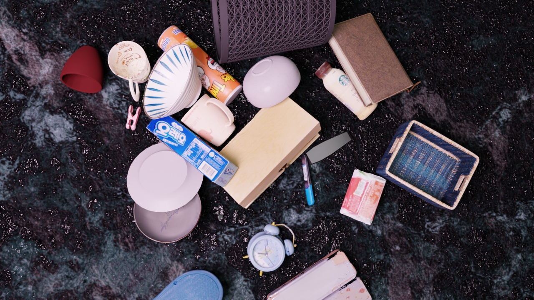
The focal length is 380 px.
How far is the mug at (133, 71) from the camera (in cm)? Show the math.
Edges: (109, 52), (140, 93)
Real size across the line of sight ≈ 11.6 cm
Size in pixels = √((140 − 109)² + (93 − 52)²) = 51 px
Depth = focal length × real size / size in pixels = 380 × 11.6 / 51 = 86.4 cm
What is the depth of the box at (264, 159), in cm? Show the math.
Edges: (303, 109), (223, 189)
Real size across the line of sight ≈ 26.3 cm
Size in pixels = √((303 − 223)² + (189 − 109)²) = 113 px
Depth = focal length × real size / size in pixels = 380 × 26.3 / 113 = 88.4 cm
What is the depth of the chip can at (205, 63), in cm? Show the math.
Edges: (163, 31), (235, 97)
Real size across the line of sight ≈ 22.8 cm
Size in pixels = √((235 − 163)² + (97 − 31)²) = 98 px
Depth = focal length × real size / size in pixels = 380 × 22.8 / 98 = 88.4 cm
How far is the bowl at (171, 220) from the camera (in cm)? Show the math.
Edges: (134, 221), (201, 211)
Real size across the line of sight ≈ 15.3 cm
Size in pixels = √((201 − 134)² + (221 − 211)²) = 68 px
Depth = focal length × real size / size in pixels = 380 × 15.3 / 68 = 85.5 cm
